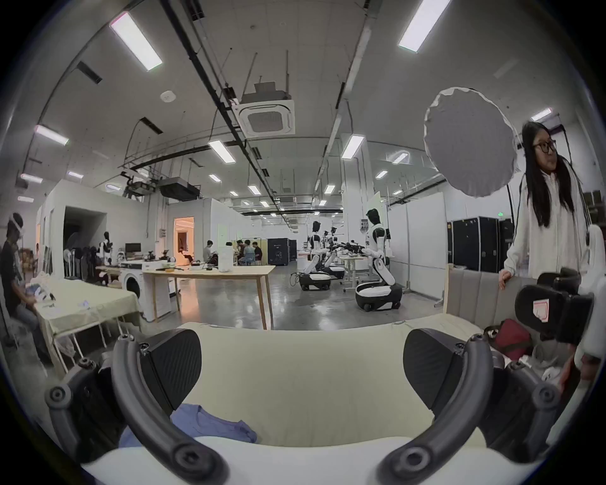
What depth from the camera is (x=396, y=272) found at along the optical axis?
367.1cm

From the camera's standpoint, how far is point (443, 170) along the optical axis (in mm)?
1138

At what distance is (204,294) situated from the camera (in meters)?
3.79

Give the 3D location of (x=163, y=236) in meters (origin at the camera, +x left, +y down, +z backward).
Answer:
(5.990, -0.268, -6.198)

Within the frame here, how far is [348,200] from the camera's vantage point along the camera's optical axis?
6100 millimetres

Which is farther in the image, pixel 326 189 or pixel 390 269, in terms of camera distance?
pixel 326 189

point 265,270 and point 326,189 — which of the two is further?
point 326,189

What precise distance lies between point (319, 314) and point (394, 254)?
2352 millimetres

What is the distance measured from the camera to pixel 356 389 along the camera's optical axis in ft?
1.70

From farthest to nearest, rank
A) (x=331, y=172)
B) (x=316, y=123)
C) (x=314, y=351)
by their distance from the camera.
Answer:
(x=331, y=172) > (x=316, y=123) > (x=314, y=351)

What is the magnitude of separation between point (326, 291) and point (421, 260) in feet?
6.88

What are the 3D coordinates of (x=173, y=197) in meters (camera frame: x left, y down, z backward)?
(5.277, -1.860, -5.918)

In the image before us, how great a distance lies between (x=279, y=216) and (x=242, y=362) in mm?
8152

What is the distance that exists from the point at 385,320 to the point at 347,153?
4.13 meters

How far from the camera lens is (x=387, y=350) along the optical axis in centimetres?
76.6

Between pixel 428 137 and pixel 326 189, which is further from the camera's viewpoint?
pixel 326 189

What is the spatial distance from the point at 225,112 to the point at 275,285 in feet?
14.04

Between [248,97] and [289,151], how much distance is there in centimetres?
499.9

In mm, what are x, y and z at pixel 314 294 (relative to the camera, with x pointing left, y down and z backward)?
(-240, 1103, -3707)

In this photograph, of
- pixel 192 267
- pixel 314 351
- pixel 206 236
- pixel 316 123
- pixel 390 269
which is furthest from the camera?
pixel 206 236

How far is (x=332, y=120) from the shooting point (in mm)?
5130

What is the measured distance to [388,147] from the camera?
646.6 centimetres

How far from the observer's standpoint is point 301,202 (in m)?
8.99
